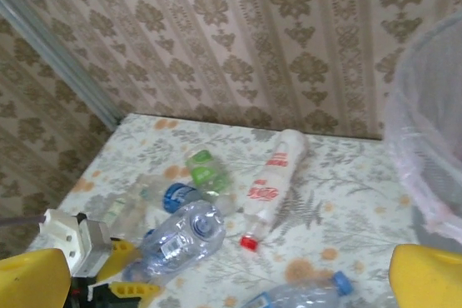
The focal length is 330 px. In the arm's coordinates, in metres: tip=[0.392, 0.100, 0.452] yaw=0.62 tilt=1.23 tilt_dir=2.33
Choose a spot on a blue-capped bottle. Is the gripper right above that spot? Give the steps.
Blue-capped bottle: pixel (191, 235)
Going straight down, the gripper lands: below the picture
Offset right in the picture ≈ -0.121 m
Offset up in the picture ≈ 0.130 m
Picture right, in the arm's axes = (cos(yaw), sin(yaw)) = (cos(0.62), sin(0.62)) = (0.814, 0.581)
Picture up, in the arm's axes = (-sin(yaw), cos(yaw)) = (-0.581, 0.814)
Move = offset right × picture right + offset up × picture up = -0.121 × (0.814, 0.581) + 0.130 × (-0.581, 0.814) = (-0.174, 0.036) m
Goal = tip + move = (0.392, 0.100) + (-0.174, 0.036) = (0.218, 0.136) m
Distance to move = √((-0.174)² + 0.036²) = 0.178 m
Lined up (within 0.02 m)? 0.178 ≥ 0.02, so no
